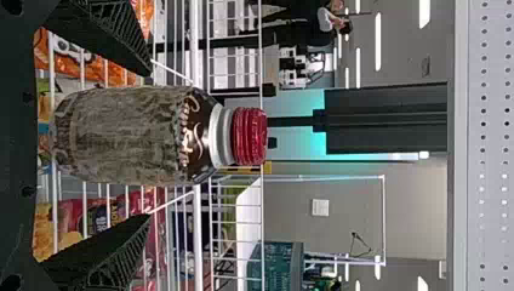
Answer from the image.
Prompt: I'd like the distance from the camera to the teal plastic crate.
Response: Approx. 46.8 in.

